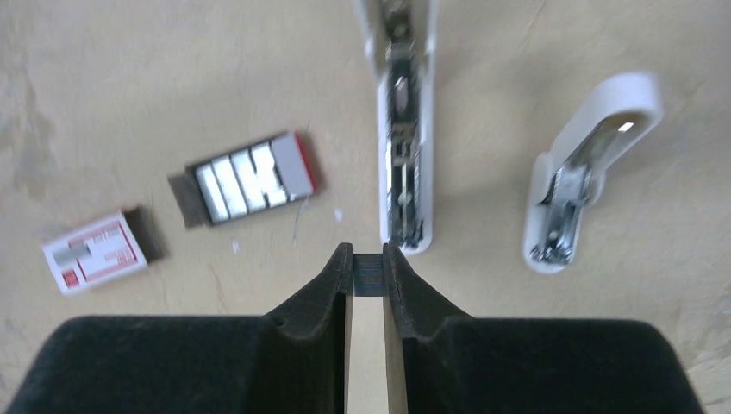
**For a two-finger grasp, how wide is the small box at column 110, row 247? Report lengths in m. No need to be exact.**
About 0.04 m across.

